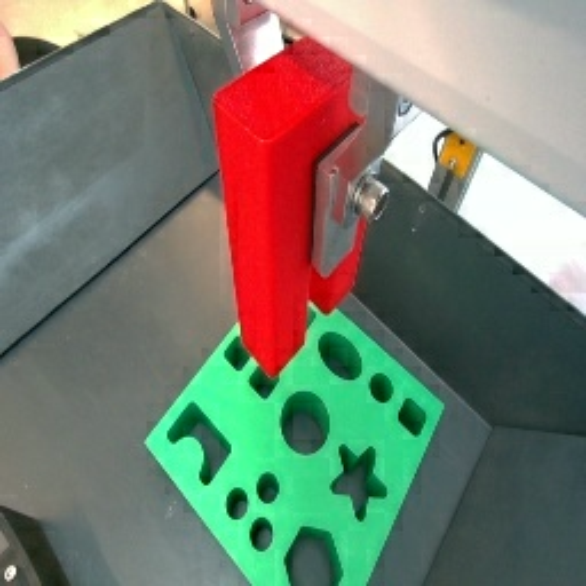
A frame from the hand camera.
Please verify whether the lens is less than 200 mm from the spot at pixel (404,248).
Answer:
Nope.
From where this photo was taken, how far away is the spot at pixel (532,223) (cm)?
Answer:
I'd say 57.2 cm.
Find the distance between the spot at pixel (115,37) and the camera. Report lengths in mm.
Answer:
I'd estimate 496 mm.
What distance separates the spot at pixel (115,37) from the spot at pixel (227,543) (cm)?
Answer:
roughly 50.9 cm
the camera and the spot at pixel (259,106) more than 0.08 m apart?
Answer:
Yep.
